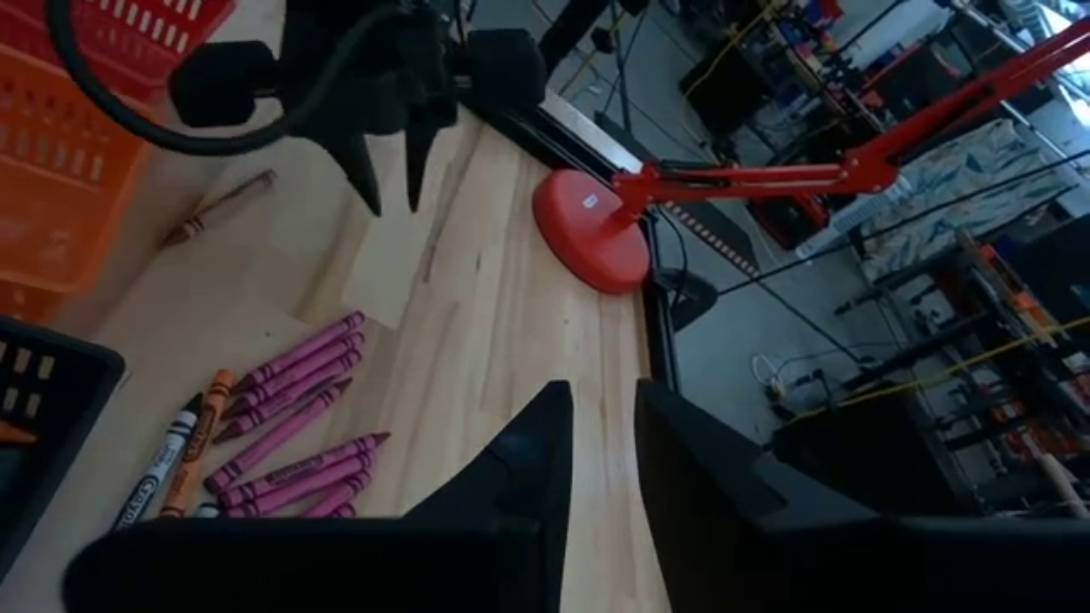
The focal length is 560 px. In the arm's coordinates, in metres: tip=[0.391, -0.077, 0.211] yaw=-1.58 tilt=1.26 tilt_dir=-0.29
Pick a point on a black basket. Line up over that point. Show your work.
Black basket: pixel (58, 372)
Where the gripper would land: below the picture
Offset right in the picture ~ -0.102 m
Offset up in the picture ~ 0.061 m
Picture right, in the arm's axes = (cos(yaw), sin(yaw)) = (cos(-1.58), sin(-1.58)) = (-0.009, -1.000)
Picture up, in the arm's axes = (-sin(yaw), cos(yaw)) = (1.000, -0.009)
Move = offset right * picture right + offset up * picture up = -0.102 * (-0.009, -1.000) + 0.061 * (1.000, -0.009) = (0.062, 0.101) m
Goal = tip + move = (0.391, -0.077) + (0.062, 0.101) = (0.453, 0.024) m
Distance to move = sqrt(0.062**2 + 0.101**2) = 0.119 m
Lined up already (within 0.02 m)? 0.119 >= 0.02, so no
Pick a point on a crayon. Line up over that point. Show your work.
Crayon: pixel (188, 477)
Where the gripper would land: below the picture
Offset right in the picture ~ -0.043 m
Offset up in the picture ~ 0.053 m
Picture right, in the arm's axes = (cos(yaw), sin(yaw)) = (cos(-1.58), sin(-1.58)) = (-0.009, -1.000)
Picture up, in the arm's axes = (-sin(yaw), cos(yaw)) = (1.000, -0.009)
Move = offset right * picture right + offset up * picture up = -0.043 * (-0.009, -1.000) + 0.053 * (1.000, -0.009) = (0.053, 0.043) m
Goal = tip + move = (0.391, -0.077) + (0.053, 0.043) = (0.444, -0.034) m
Distance to move = sqrt(0.053**2 + 0.043**2) = 0.068 m
Lined up already (within 0.02 m)? 0.068 >= 0.02, so no
